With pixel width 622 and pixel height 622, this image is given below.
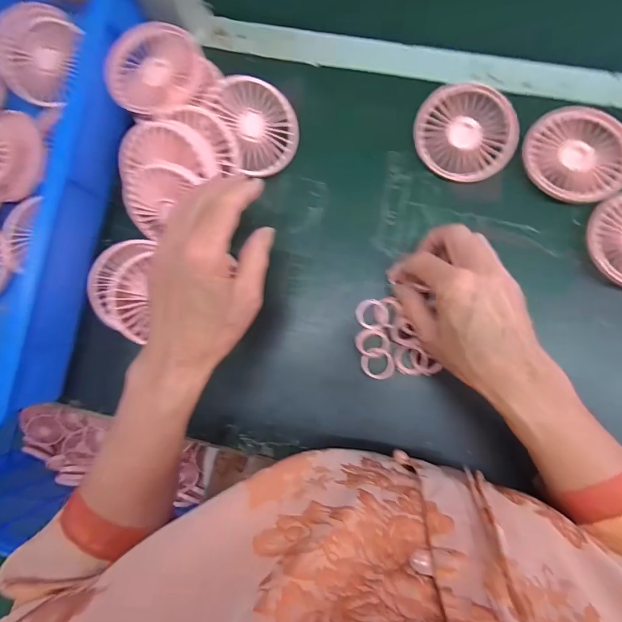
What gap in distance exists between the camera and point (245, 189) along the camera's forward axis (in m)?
0.270

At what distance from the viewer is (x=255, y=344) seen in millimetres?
365

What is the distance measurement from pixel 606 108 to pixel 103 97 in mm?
466

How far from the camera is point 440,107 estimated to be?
354mm

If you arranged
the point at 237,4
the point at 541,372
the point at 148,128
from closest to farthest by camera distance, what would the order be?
the point at 541,372 < the point at 148,128 < the point at 237,4

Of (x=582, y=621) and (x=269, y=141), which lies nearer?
(x=582, y=621)

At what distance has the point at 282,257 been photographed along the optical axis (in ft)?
1.169

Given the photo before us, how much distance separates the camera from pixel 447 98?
0.352 metres

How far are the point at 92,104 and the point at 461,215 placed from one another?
0.350m

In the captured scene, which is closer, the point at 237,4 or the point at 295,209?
the point at 295,209

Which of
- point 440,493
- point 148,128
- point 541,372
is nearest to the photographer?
point 440,493

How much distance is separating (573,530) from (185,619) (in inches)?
8.42

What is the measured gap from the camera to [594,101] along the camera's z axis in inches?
14.00

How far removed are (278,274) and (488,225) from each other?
20.7 centimetres

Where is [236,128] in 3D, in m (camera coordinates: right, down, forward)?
(-0.068, -0.169, 0.342)

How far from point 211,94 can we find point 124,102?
81 millimetres

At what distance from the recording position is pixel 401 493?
0.226 meters

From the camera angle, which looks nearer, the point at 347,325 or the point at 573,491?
the point at 573,491

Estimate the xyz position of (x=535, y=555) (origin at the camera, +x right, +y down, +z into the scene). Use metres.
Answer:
(0.119, 0.130, 0.197)

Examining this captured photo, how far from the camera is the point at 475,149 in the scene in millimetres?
352

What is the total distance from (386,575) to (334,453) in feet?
0.281

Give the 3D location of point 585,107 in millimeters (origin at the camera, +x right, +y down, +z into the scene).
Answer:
(256, -190, 346)

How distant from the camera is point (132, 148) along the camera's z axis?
32.6 cm
